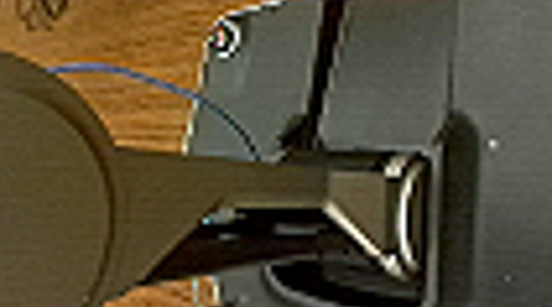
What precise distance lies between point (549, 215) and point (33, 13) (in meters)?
1.441

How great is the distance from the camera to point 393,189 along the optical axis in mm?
419

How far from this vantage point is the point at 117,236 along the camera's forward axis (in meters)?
0.220

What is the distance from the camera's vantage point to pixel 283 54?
668 millimetres

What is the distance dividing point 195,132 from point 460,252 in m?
0.445

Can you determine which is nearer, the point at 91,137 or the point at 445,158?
the point at 91,137

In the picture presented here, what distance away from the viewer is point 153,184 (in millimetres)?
243

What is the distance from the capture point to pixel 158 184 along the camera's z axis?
0.246 metres

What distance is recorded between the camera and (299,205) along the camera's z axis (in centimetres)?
35.2

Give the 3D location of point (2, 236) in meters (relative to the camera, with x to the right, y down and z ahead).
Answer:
(-0.102, 0.031, 0.188)

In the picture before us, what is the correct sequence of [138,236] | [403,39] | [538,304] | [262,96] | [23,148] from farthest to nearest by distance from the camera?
[262,96] > [403,39] > [538,304] > [138,236] > [23,148]

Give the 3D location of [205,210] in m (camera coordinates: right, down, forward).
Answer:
(-0.039, 0.032, 0.271)

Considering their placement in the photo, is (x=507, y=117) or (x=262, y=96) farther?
(x=262, y=96)

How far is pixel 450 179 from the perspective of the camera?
45.9 cm

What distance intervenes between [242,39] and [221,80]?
7.3 centimetres

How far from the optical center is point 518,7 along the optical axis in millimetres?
465

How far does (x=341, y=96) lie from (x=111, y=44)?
0.790 metres

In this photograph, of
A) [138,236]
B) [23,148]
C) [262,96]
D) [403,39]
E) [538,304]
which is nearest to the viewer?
[23,148]

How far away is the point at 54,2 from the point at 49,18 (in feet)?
0.152

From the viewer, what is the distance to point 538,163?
1.406 feet

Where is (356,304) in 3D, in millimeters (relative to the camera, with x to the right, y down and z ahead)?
(85, 157, 497)

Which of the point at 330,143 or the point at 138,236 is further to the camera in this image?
the point at 330,143

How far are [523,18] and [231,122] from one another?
0.371 m
